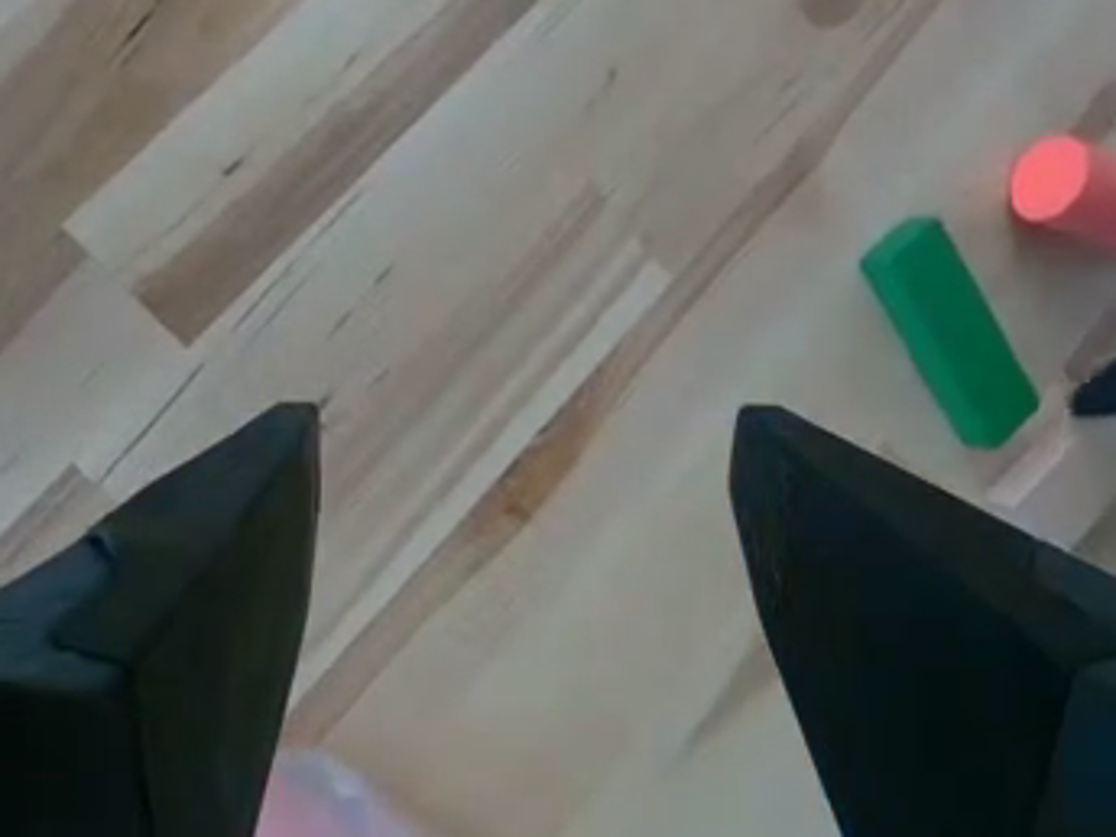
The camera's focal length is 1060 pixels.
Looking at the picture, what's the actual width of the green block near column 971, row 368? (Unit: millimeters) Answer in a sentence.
From the image, the width of the green block near column 971, row 368 is estimated at 28 millimeters.
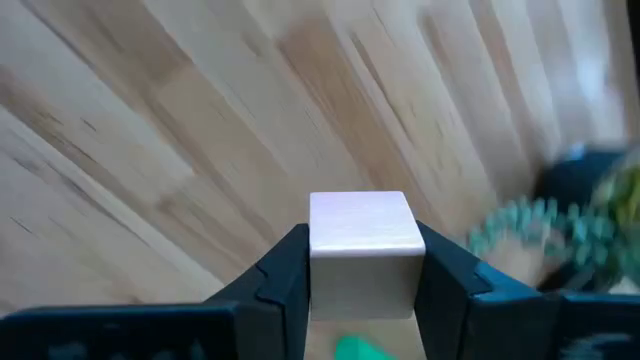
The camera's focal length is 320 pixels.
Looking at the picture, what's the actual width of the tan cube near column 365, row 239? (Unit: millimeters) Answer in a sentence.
From the image, the width of the tan cube near column 365, row 239 is estimated at 29 millimeters.
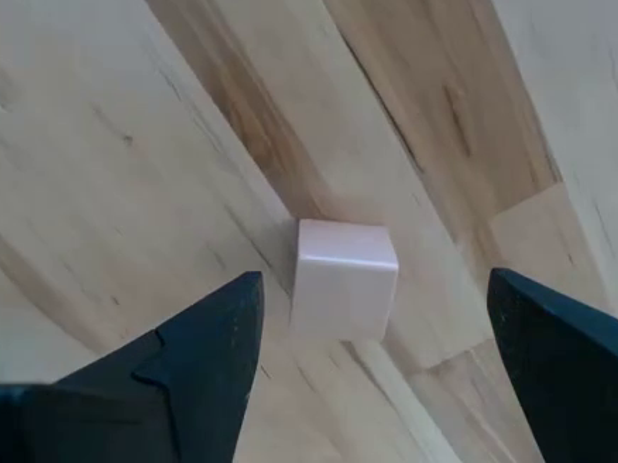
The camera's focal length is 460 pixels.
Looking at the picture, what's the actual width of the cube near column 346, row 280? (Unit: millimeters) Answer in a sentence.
From the image, the width of the cube near column 346, row 280 is estimated at 30 millimeters.
